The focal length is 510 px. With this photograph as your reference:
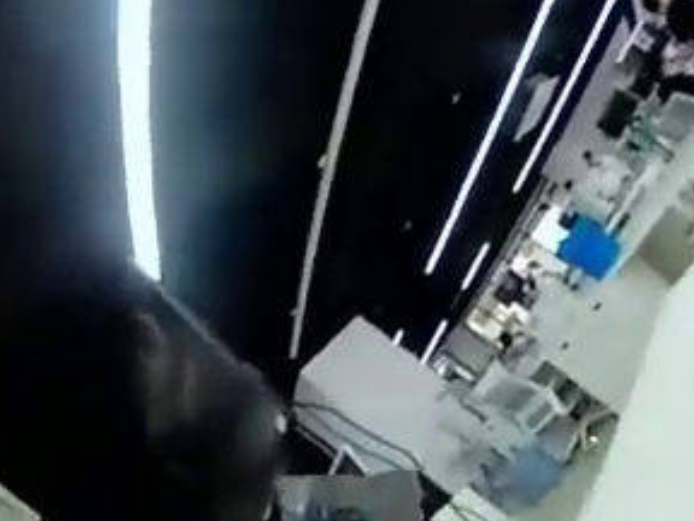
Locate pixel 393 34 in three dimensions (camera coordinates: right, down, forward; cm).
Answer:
(27.6, -147.9, 306.1)

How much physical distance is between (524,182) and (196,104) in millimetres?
4156

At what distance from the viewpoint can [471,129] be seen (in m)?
4.626

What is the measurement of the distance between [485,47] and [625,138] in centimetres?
174.8

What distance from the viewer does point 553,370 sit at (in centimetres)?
330.0

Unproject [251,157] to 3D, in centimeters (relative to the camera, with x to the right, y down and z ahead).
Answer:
(-54.1, -58.9, 280.8)

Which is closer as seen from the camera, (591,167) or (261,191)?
(261,191)

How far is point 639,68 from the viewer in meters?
3.929

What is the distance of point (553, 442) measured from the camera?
3.287m

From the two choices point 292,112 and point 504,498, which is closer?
point 292,112

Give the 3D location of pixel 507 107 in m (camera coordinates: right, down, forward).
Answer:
(1.550, -1.562, 4.706)

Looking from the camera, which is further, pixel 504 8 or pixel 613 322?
pixel 504 8

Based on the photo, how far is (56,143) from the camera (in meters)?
1.800

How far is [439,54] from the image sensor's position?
11.645 ft

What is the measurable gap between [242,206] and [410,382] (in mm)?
2719

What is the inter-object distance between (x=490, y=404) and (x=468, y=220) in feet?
8.096

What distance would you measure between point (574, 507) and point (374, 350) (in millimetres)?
2855

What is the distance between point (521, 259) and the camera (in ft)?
17.469

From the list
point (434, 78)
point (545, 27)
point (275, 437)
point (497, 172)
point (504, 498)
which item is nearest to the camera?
point (275, 437)

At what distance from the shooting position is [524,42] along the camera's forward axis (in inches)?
166.82

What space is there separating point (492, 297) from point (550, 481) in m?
2.642

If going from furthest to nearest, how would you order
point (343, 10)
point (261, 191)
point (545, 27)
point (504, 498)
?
point (545, 27) > point (504, 498) > point (261, 191) > point (343, 10)

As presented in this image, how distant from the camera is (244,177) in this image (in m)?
2.865
